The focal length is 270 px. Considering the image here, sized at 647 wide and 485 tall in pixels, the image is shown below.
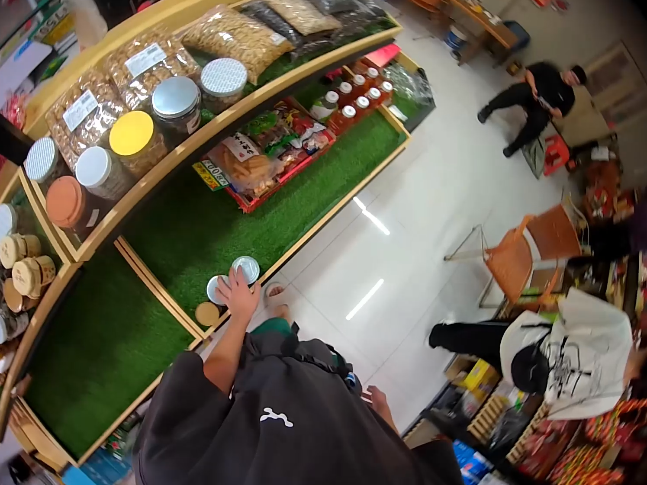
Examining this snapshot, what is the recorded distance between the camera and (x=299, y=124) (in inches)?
33.52

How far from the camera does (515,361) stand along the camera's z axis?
2.833ft

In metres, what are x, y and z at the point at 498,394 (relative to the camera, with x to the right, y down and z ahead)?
(1.228, 1.023, 1.314)

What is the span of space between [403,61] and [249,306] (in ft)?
5.163

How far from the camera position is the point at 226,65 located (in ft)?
1.447

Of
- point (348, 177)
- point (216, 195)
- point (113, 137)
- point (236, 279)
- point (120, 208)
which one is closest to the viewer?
point (113, 137)

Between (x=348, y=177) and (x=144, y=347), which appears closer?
(x=144, y=347)

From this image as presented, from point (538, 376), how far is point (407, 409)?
1237 mm

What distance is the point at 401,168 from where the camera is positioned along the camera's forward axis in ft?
6.393

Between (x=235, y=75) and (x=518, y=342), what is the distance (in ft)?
4.547

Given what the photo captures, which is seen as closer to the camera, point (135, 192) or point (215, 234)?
point (135, 192)

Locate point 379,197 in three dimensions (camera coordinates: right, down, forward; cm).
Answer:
(40.2, -32.4, 186.4)

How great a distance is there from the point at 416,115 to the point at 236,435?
154.8cm

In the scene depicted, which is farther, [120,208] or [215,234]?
[215,234]

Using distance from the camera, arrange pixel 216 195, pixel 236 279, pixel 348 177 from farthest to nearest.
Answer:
pixel 348 177 → pixel 216 195 → pixel 236 279

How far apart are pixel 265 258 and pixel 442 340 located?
1.424 metres

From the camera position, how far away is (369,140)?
3.634 feet

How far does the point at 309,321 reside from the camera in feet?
5.048

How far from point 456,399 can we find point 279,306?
1.442 meters

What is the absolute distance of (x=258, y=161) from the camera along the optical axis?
2.605 ft

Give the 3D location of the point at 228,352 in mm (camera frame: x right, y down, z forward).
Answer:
(-190, 222, 479)

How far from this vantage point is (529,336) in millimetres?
855

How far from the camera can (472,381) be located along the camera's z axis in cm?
147.3
